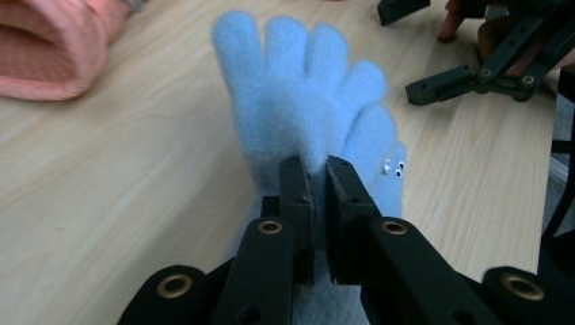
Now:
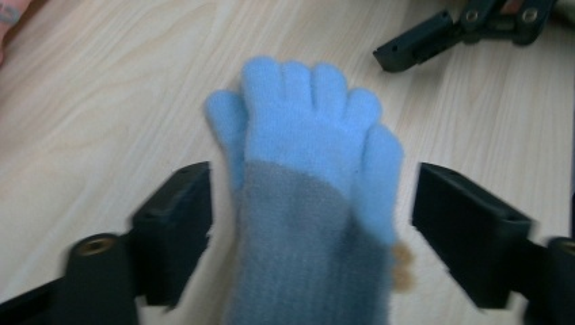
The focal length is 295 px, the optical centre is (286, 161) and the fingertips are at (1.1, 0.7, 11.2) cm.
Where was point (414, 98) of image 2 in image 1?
[430, 128]
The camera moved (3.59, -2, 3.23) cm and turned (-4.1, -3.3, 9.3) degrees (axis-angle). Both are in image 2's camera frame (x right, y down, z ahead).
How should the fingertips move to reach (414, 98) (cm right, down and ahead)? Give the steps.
In image 1: (430, 128)
Lens distortion: small
Without the rotation = (430, 128) rotated by (4.1, 3.3, -9.3) degrees = (444, 80)
Disparity in x = 444 - 414 = 30 px
Pixels from centre = 444 - 286 = 158 px
Depth = (focal length * move right - pixels from centre * move ahead) / disparity = (295 * 3.59 - 158 * 3.23) / 30 = (1059.05 - 510.34) / 30 = 548.71 / 30 = 18.3 cm
Right of the camera = (x - centre x) * depth / focal length = (414 - 286) * 18.3 / 295 = 7.9 cm
Down from the camera = (y - centre y) * depth / focal length = (98 - 161) * 18.3 / 295 = -3.9 cm
From the fingertips = (right, down, depth) - fingertips = (7.9, -3.9, 18.3) - (1.1, 0.7, 11.2) = (6.8, -4.6, 7.1) cm
Between the fingers? no
